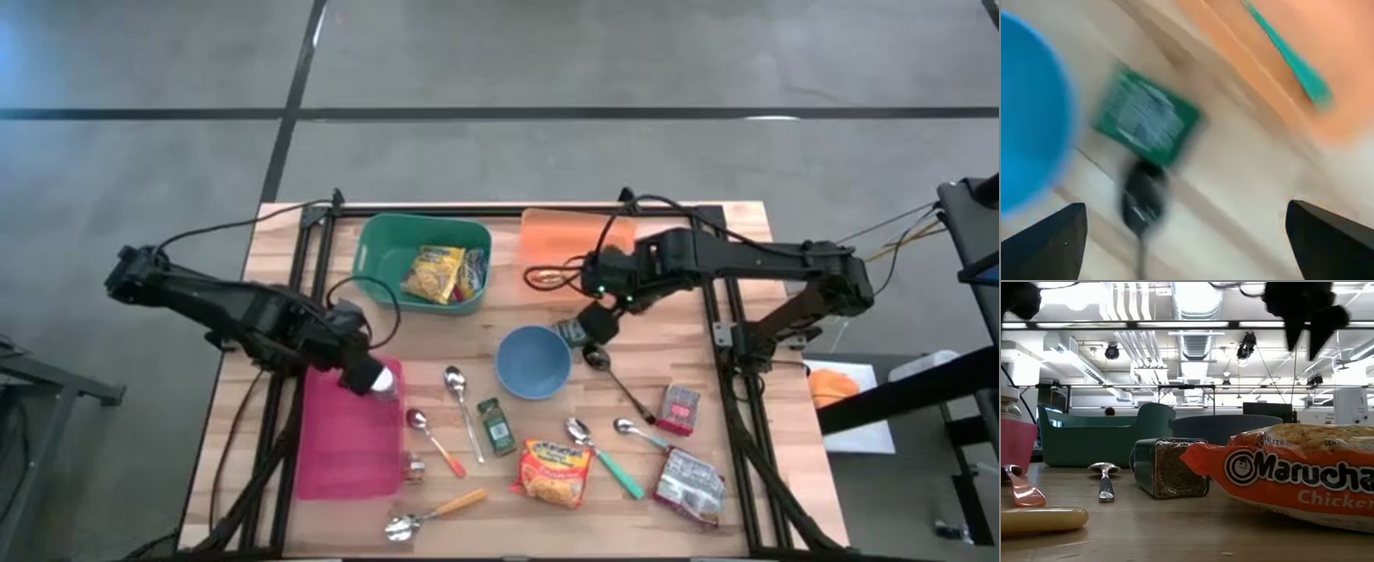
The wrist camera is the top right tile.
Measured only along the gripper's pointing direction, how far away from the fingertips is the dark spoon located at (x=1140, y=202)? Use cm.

The dark spoon located at (x=1140, y=202) is 16.7 cm ahead.

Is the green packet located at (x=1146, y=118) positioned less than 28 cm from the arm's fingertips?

Yes

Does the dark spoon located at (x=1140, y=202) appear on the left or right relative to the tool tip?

Confirmed: left.

